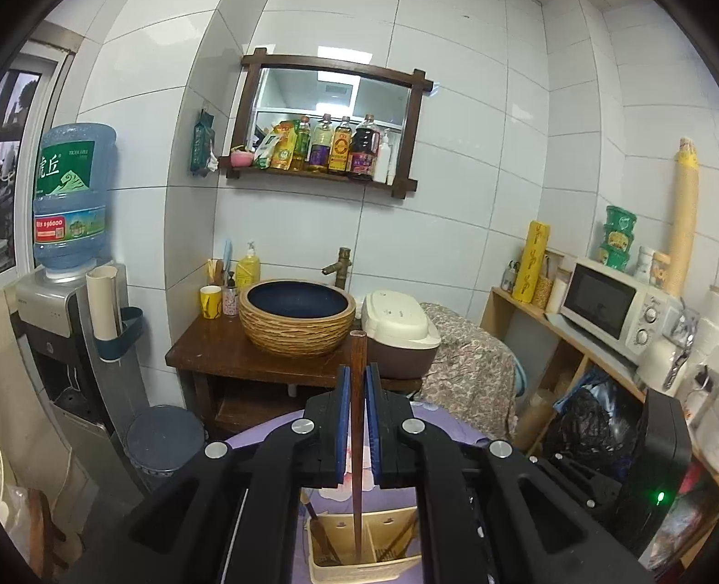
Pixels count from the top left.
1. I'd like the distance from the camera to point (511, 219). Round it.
It's roughly 46 inches from the lens.
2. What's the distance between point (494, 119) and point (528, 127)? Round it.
I get 9 inches.
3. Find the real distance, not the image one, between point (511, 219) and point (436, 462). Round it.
Estimated: 54 inches.
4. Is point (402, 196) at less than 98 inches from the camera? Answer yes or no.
yes
